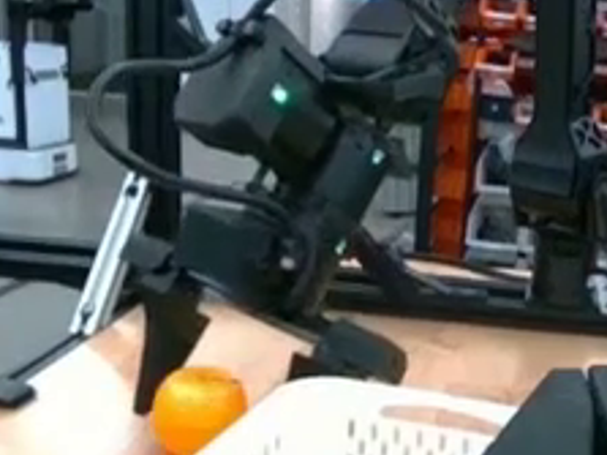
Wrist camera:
Question: Need depth of the point at [420, 28] from the camera. Measure in metres. Roughly is fine.
Answer: ~0.55 meters

Question: The point at [477, 361] is how far from the camera, in metres? Roughly is fine.
Answer: ~0.66 meters

Question: Need depth of the point at [553, 134] from the camera. Measure in metres. Roughly is fine.
Answer: ~0.69 meters

Question: Camera distance of the point at [417, 320], in metres? Roughly is fine.
Answer: ~0.76 meters

Question: Range to the point at [496, 47], in metres? Roughly is fine.
Answer: ~2.32 meters

Question: How far into the scene is the point at [4, 167], counting from the camera, in metres? Roughly is fine.
Answer: ~4.16 meters

Question: Please compute the straight-line distance between the point at [417, 320] and the point at [230, 257]. Measure in metres. Roughly is fine.
Answer: ~0.30 meters

